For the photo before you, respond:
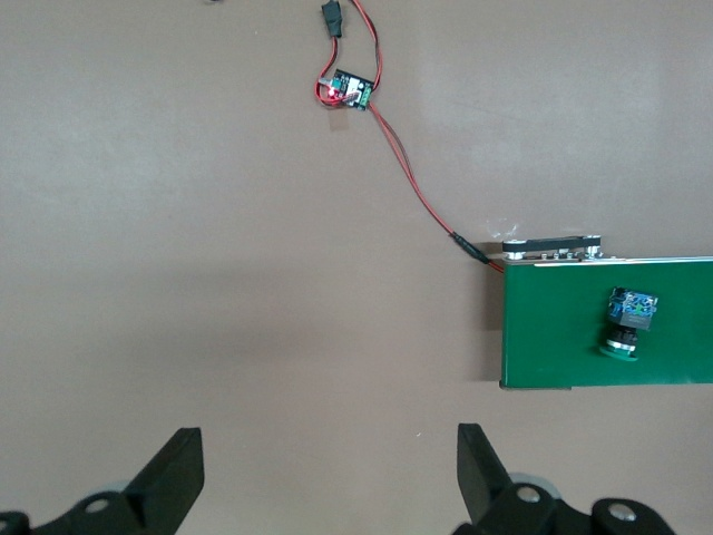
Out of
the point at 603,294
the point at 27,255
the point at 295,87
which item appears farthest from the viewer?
the point at 27,255

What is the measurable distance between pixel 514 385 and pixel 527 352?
4.3 cm

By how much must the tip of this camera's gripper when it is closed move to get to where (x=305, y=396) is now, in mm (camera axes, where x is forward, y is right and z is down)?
(435, -65, 110)

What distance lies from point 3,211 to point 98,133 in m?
0.171

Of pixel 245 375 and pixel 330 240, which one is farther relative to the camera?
pixel 245 375

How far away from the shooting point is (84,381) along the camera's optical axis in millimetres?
609

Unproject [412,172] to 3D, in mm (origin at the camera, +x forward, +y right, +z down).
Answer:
(538, 66, -125)

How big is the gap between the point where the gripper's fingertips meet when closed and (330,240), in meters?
0.408

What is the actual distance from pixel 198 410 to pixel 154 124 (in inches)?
15.37

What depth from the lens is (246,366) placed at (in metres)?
0.595

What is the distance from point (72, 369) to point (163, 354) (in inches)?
5.34

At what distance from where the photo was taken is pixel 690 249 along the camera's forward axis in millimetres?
542

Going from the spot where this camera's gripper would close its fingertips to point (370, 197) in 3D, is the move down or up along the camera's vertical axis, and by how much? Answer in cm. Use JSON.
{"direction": "up", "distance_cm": 15.6}

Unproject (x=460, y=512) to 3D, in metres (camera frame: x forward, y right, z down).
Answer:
(0.624, 0.147, 0.349)

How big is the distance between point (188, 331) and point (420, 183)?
1.207ft

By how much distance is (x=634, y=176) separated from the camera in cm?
52.8

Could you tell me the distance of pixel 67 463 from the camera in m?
0.634

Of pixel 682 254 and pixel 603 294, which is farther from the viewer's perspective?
pixel 682 254

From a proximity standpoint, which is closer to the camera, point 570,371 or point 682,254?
point 570,371

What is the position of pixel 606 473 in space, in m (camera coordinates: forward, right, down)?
(0.603, 0.348, 0.283)

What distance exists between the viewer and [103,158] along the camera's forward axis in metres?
0.550

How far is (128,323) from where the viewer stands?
59.0 cm

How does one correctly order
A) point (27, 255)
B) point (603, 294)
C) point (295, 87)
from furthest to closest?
point (27, 255) → point (295, 87) → point (603, 294)

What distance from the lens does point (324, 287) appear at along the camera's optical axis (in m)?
0.570

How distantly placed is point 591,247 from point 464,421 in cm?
28.4

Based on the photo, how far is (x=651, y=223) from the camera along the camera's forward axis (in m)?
0.538

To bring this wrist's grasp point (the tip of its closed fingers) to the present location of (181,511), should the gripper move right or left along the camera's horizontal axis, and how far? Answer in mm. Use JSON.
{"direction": "left", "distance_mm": 45}
